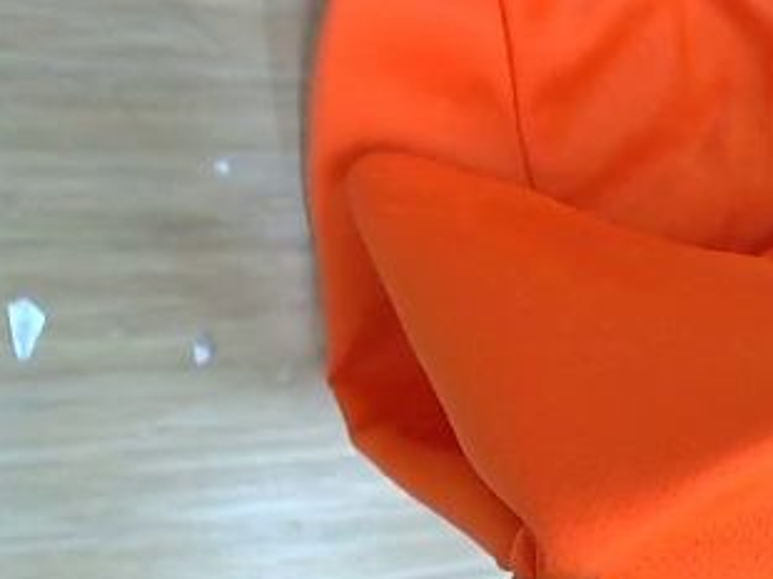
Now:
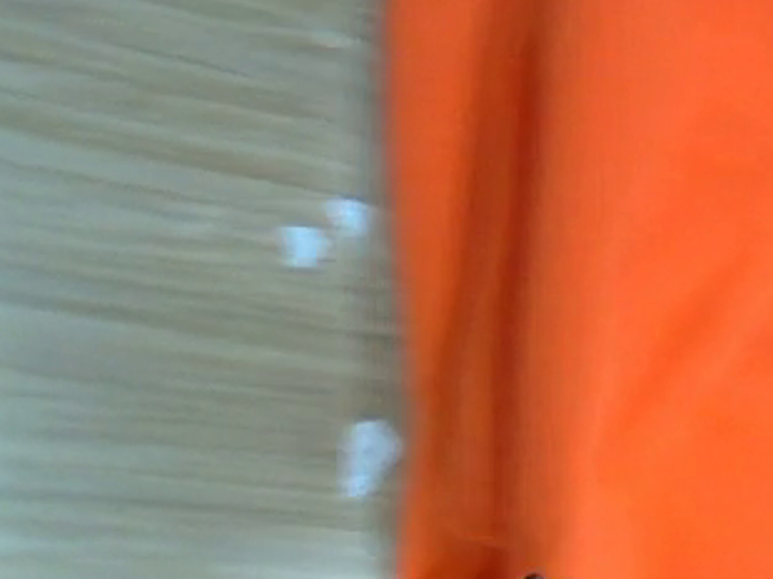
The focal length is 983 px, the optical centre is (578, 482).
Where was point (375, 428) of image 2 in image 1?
[24, 305]
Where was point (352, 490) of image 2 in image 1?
[20, 352]
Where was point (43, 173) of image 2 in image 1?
out of view
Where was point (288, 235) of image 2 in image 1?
out of view
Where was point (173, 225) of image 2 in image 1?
out of view
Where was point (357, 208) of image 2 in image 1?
out of view
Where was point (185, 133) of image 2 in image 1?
out of view
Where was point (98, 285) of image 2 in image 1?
out of view
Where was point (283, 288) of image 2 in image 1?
out of view
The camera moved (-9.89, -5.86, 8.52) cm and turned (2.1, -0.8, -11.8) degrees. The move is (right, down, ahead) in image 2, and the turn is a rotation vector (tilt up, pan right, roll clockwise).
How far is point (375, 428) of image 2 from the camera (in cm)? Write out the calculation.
Match in image 1: (24, 305)
Lens distortion: small
Corrected for the turn = (24, 305) rotated by (-2.1, 0.8, 11.8) degrees = (89, 237)
Parallax in x = 89 - 375 = -286 px
Pixels from centre = 89 - 578 = -489 px
Depth = (focal length * move right - pixels from centre * move ahead) / parallax = (983 * (-9.89) - (-489) * 8.52) / (-286) = (-9721.87 - (-4166.28)) / (-286) = -5555.59 / (-286) = 19.4 cm
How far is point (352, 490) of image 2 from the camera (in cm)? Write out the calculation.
Match in image 1: (20, 352)
Lens distortion: small
Corrected for the turn = (20, 352) rotated by (-2.1, 0.8, 11.8) degrees = (75, 281)
Parallax in x = 75 - 352 = -277 px
Pixels from centre = 75 - 578 = -503 px
Depth = (focal length * move right - pixels from centre * move ahead) / parallax = (983 * (-9.89) - (-503) * 8.52) / (-277) = (-9721.87 - (-4285.56)) / (-277) = -5436.31 / (-277) = 19.6 cm
